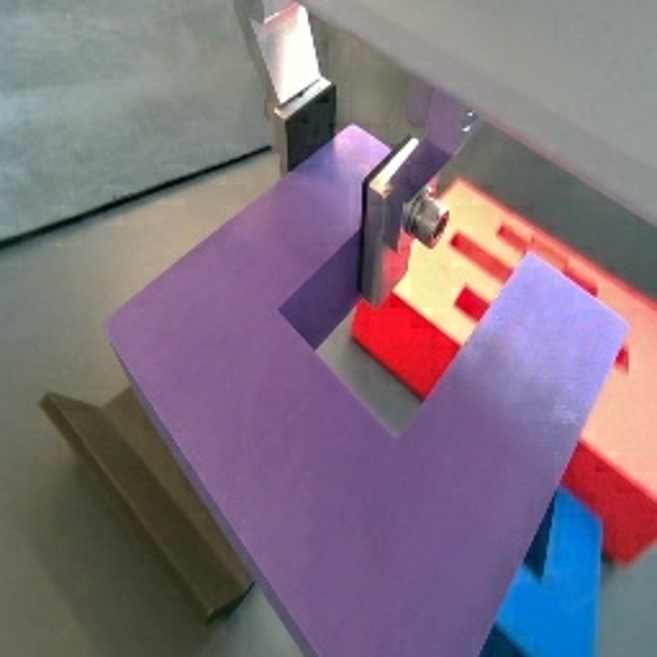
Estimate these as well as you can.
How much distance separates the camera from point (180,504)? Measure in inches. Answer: approx. 8.5 inches
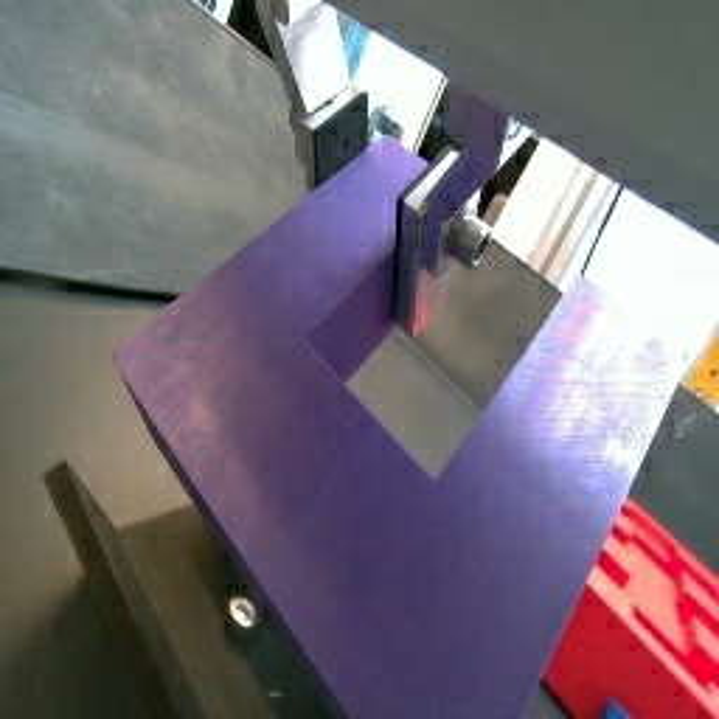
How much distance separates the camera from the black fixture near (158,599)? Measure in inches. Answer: approx. 6.0 inches
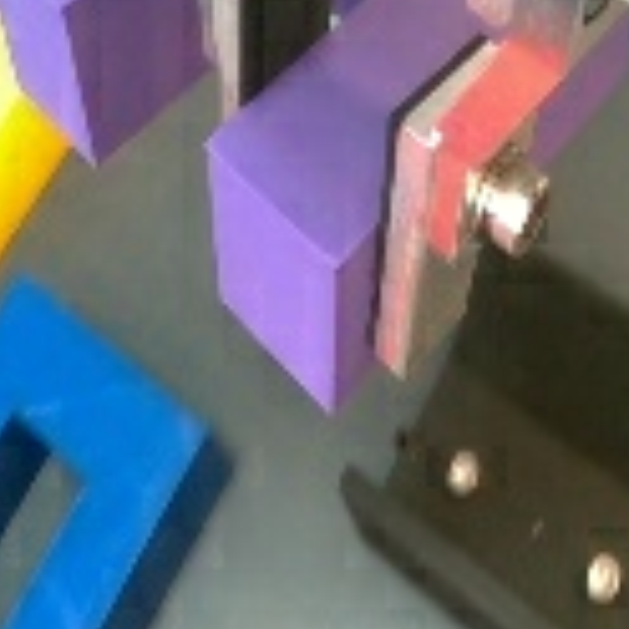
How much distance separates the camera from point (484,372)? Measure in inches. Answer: approx. 10.9 inches
